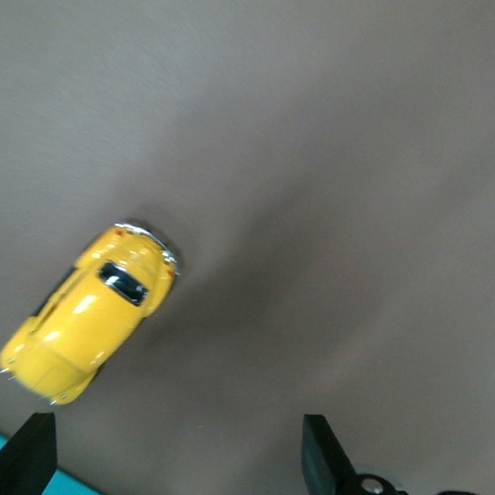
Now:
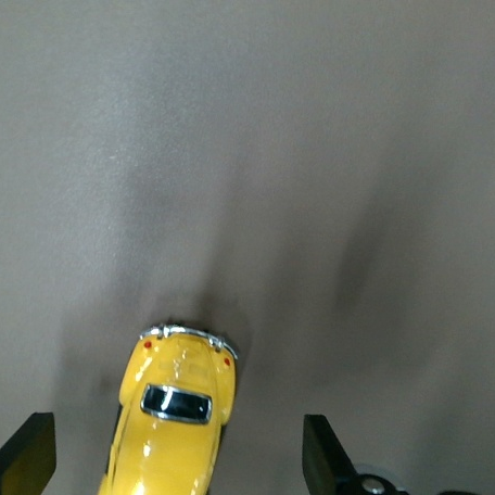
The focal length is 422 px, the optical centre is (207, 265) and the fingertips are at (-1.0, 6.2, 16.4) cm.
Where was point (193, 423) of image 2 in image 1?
[128, 301]
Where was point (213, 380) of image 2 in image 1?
[154, 280]
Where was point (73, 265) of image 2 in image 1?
[94, 152]
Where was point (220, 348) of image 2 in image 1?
[169, 262]
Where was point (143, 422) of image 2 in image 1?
[94, 282]
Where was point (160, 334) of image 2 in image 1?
[131, 230]
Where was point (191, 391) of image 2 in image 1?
[137, 279]
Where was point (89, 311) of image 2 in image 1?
[86, 187]
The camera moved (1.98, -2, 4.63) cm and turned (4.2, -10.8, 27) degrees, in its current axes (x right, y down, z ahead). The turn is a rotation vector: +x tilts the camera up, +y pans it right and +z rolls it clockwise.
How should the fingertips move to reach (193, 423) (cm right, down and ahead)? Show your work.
Same point in image 1: (128, 301)
Lens distortion: small
Corrected for the turn = (128, 301) rotated by (-4.2, 10.8, -27) degrees = (237, 344)
Disparity in y = 344 - 423 = -79 px
Pixels from centre = 344 - 265 = 79 px
Depth = (focal length * move down - pixels from centre * move ahead) / disparity = (422 * (-2) - 79 * 4.63) / (-79) = (-844 - 365.77) / (-79) = -1209.77 / (-79) = 15.3 cm
Right of the camera = (x - centre x) * depth / focal length = (193 - 207) * 15.3 / 422 = -0.5 cm
Down from the camera = (y - centre y) * depth / focal length = (423 - 265) * 15.3 / 422 = 5.7 cm
From the fingertips = (right, down, depth) - fingertips = (-0.5, 5.7, 15.3) - (-1.0, 6.2, 16.4) = (0.5, -0.5, -1.1) cm
Between the fingers? yes
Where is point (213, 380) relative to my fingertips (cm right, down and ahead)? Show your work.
Same point in image 1: (154, 280)
Lens distortion: small
Corrected for the turn = (154, 280) rotated by (-4.2, 10.8, -27) degrees = (251, 314)
Disparity in y = 314 - 380 = -66 px
Pixels from centre = 314 - 265 = 49 px
Depth = (focal length * move down - pixels from centre * move ahead) / disparity = (422 * (-2) - 49 * 4.63) / (-66) = (-844 - 226.87) / (-66) = -1070.87 / (-66) = 16.2 cm
Right of the camera = (x - centre x) * depth / focal length = (213 - 207) * 16.2 / 422 = 0.2 cm
Down from the camera = (y - centre y) * depth / focal length = (380 - 265) * 16.2 / 422 = 4.4 cm
From the fingertips = (right, down, depth) - fingertips = (0.2, 4.4, 16.2) - (-1.0, 6.2, 16.4) = (1.2, -1.8, -0.2) cm
Between the fingers? maybe
